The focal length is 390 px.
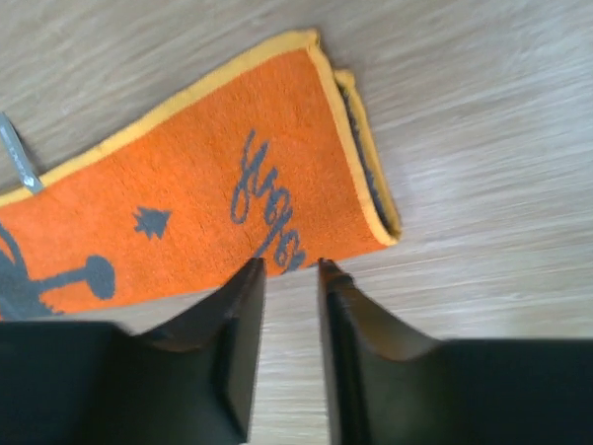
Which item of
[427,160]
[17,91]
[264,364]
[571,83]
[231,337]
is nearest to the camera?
[231,337]

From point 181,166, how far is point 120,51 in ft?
0.251

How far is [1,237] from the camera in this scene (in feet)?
1.131

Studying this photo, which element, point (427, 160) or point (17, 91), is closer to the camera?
point (427, 160)

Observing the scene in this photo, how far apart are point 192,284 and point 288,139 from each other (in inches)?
5.54

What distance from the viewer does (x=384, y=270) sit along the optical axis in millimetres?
252

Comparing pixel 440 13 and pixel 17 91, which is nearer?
pixel 440 13

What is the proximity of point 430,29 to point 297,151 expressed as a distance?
0.297ft

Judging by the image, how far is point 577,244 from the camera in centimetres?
20.7

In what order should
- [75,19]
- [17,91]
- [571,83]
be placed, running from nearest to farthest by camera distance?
[571,83] → [75,19] → [17,91]

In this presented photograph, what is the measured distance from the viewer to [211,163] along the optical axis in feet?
0.801

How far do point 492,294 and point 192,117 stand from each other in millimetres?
212

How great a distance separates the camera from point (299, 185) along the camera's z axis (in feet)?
0.749

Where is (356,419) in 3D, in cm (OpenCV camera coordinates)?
(1.0, 3.4, 6.7)

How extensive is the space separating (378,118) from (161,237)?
6.95 inches

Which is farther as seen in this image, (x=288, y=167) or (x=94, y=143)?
(x=94, y=143)

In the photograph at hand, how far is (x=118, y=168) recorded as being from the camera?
26.1 cm

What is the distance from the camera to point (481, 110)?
0.189 meters

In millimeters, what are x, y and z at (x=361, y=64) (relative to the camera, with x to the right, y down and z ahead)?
(33, -80, 195)

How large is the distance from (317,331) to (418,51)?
20.5 centimetres

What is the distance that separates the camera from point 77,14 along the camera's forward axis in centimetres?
22.7

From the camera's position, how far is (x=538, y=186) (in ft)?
0.651

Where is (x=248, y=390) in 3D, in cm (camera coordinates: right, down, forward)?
(-1.3, 4.6, 10.5)
